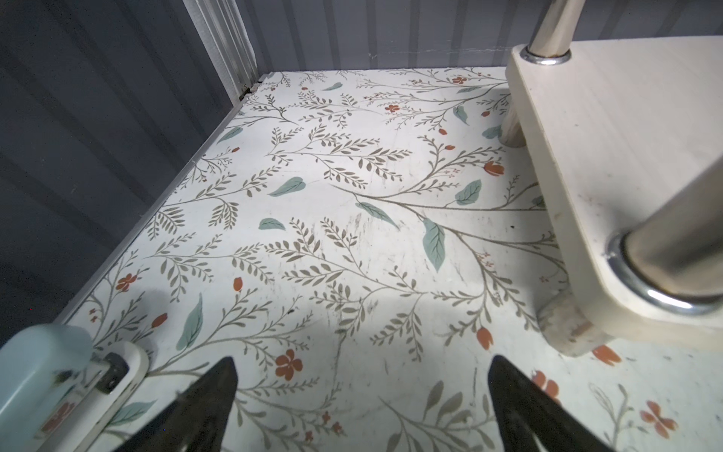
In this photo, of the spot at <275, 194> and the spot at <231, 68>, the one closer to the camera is the spot at <275, 194>.
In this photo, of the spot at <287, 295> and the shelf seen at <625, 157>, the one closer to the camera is the shelf seen at <625, 157>.
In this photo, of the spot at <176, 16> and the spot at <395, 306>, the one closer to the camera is the spot at <395, 306>.
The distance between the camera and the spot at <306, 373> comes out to 13.6 centimetres.
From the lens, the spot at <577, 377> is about 12.3 centimetres away.
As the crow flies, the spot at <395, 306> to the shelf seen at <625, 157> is 12.9 centimetres.
